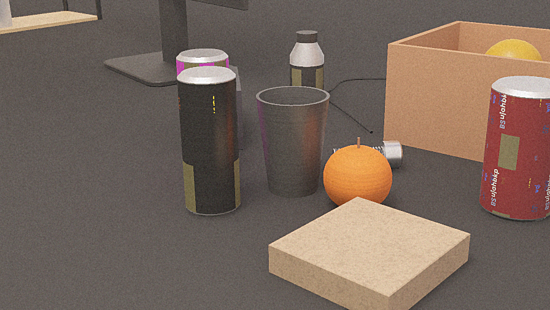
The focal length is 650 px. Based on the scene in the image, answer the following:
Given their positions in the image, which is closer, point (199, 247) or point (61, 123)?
point (199, 247)

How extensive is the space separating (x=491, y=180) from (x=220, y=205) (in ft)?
0.822

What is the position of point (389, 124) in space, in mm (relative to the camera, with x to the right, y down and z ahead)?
(140, -37, 790)

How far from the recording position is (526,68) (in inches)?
26.34

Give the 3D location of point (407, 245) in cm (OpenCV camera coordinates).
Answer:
(10.3, 7.0, 50.0)

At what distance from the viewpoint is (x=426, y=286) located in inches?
18.80

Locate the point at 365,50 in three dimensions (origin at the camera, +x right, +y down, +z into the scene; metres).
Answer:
(0.184, -0.213, 1.313)

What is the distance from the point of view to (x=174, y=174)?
708 millimetres

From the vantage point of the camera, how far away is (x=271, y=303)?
47.4 centimetres

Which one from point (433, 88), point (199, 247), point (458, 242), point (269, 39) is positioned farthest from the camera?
point (269, 39)

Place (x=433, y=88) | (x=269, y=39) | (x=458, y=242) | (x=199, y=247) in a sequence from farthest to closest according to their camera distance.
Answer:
(x=269, y=39) > (x=433, y=88) > (x=199, y=247) > (x=458, y=242)

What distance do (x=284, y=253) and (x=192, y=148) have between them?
0.145m

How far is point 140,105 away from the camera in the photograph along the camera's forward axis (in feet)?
3.154

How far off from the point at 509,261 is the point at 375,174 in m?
0.135

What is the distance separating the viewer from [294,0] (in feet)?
6.708

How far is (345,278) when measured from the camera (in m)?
0.458

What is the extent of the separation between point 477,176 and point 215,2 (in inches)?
19.76

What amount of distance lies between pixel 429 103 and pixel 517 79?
0.538 feet

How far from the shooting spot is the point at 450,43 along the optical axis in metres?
0.883

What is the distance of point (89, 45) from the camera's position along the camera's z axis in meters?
1.395

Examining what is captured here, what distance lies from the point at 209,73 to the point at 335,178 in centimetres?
14.9

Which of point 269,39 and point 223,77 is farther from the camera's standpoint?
point 269,39

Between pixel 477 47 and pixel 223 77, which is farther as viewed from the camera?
pixel 477 47
